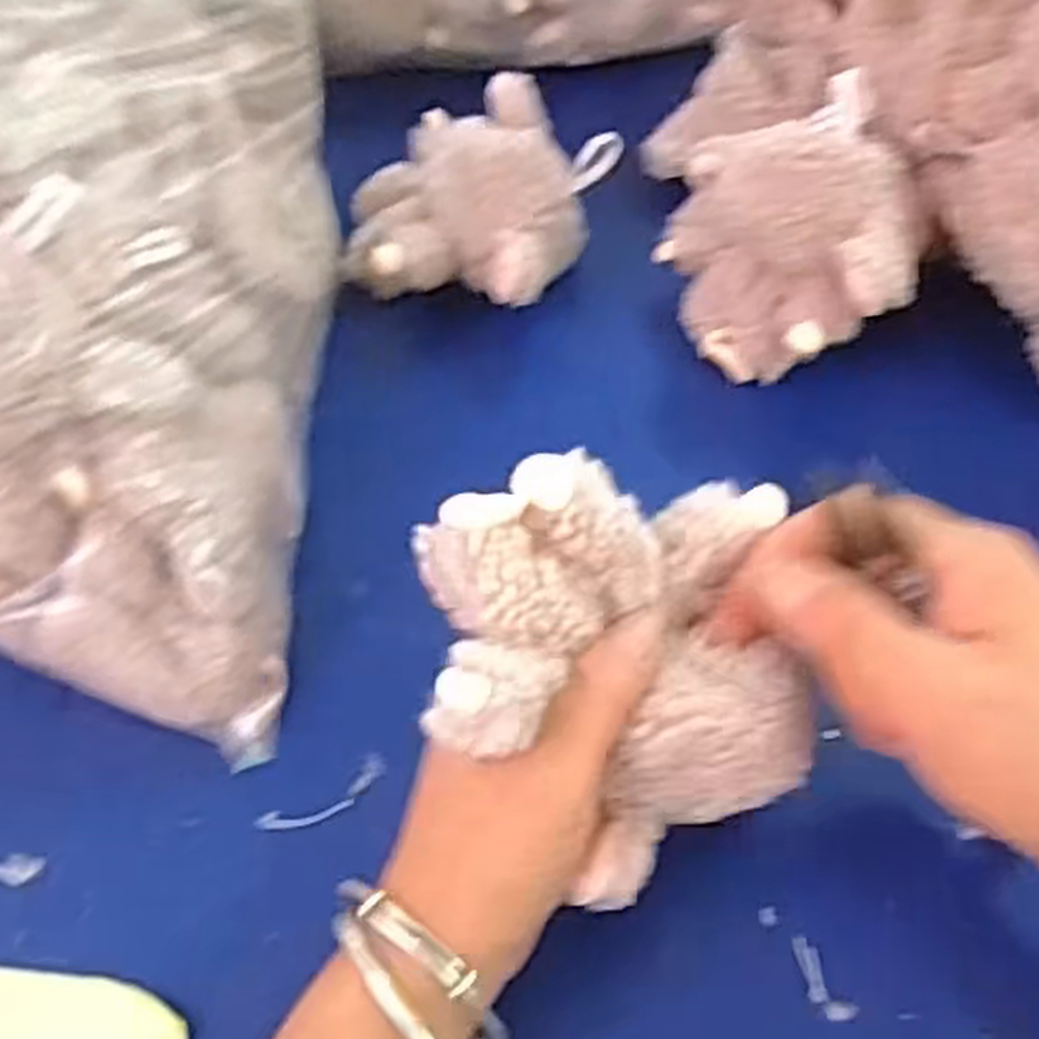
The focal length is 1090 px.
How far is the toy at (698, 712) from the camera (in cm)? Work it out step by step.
Endpoints: (581, 448), (581, 908)
Physical span ~ 14.0 cm
Span in the image = 908 - 448 = 460 px
Depth = focal length * physical span / span in the image = 1090 * 14.0 / 460 = 33.2 cm
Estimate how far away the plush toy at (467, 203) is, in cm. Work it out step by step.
Endpoints: (346, 278), (620, 136)
Physical span ~ 14.9 cm
Span in the image = sqrt((620 - 346)**2 + (278 - 136)**2) = 309 px
Depth = focal length * physical span / span in the image = 1090 * 14.9 / 309 = 52.6 cm
